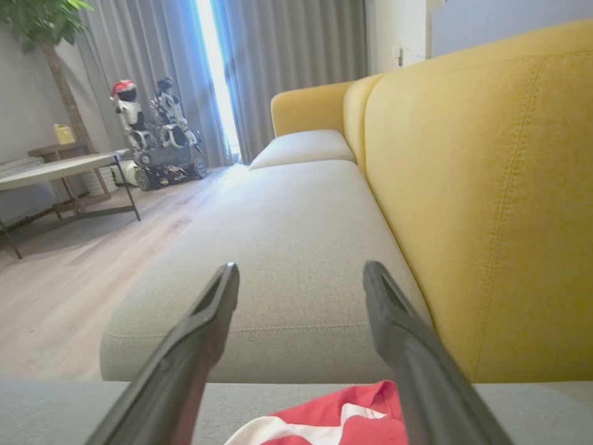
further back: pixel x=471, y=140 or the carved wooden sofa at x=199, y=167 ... no carved wooden sofa in this image
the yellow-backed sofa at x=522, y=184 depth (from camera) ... 31 cm
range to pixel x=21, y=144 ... 259 cm
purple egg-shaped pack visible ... 0
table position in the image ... x=50, y=169
